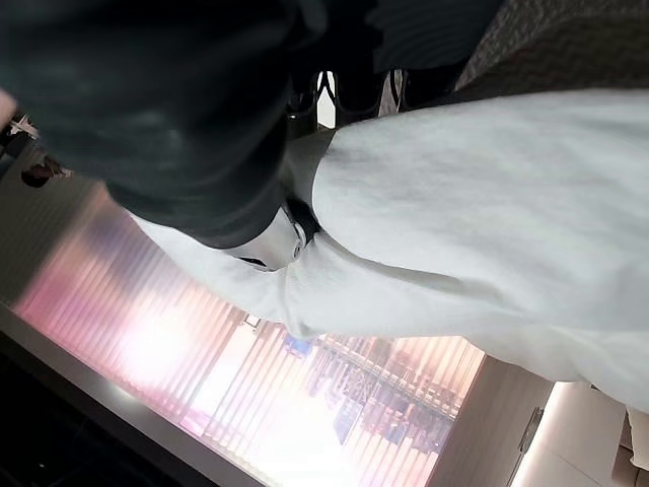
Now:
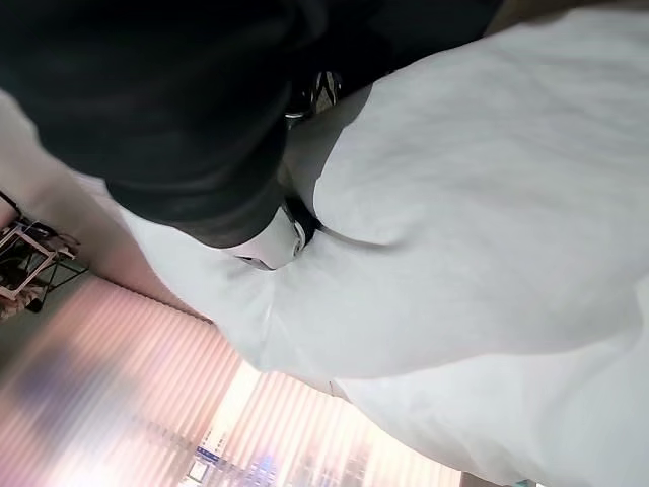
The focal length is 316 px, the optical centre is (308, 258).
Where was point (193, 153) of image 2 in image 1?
moved
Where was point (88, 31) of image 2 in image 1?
on the gripper
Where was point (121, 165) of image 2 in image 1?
on the gripper
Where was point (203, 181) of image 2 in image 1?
on the gripper
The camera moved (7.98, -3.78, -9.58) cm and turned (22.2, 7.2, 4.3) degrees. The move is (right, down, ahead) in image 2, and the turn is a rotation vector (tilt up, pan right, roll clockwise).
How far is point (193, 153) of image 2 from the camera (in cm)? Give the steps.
Match in image 1: it moved, so can't triangulate
Estimated depth ~ 10.0 cm
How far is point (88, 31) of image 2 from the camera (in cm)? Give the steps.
Match in image 1: it moves with the camera, so can't triangulate
Estimated depth ~ 5.1 cm
